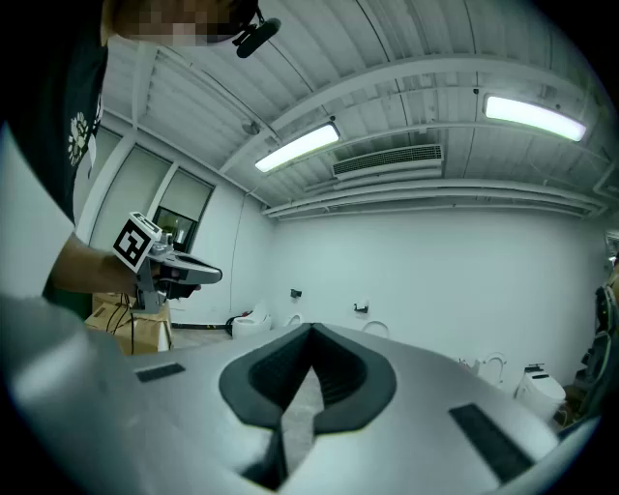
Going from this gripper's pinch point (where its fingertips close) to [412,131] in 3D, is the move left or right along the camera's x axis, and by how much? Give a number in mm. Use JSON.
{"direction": "right", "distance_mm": 971}

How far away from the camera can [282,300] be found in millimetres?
2681

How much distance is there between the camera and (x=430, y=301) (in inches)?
55.15

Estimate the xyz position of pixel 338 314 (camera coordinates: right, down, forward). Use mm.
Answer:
(387, 919, 2016)

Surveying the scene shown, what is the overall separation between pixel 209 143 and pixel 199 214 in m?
1.220

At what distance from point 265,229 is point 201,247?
1.443m

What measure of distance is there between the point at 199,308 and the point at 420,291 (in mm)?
3387

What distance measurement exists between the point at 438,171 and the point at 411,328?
6.028ft

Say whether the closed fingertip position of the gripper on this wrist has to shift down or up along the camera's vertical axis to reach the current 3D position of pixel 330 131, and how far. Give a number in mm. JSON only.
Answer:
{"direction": "up", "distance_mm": 1171}

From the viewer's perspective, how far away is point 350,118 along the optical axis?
120.0 cm

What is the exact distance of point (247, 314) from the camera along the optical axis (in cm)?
268.9

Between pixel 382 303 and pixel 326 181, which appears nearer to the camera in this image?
pixel 382 303

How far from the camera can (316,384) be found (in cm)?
149.9

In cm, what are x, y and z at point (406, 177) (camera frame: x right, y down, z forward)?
(112.6, -87.9, 144.2)

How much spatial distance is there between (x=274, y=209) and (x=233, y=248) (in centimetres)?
112.6

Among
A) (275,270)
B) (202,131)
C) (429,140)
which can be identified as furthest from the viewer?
(275,270)

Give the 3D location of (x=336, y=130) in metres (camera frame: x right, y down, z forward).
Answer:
(0.227, -1.123, 1.111)

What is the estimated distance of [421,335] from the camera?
1.341m

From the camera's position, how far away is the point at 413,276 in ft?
5.251

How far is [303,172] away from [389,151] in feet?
4.442

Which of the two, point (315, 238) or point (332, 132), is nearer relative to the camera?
point (332, 132)

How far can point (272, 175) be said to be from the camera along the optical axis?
2.369 metres

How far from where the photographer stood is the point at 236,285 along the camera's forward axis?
106.39 inches

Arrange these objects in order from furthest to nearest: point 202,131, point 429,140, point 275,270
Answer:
point 275,270 > point 202,131 > point 429,140

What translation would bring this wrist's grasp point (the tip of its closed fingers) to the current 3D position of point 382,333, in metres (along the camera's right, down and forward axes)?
(0.825, 0.885, 1.356)

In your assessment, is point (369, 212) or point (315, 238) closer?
point (369, 212)

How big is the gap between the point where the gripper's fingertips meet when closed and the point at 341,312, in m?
2.113
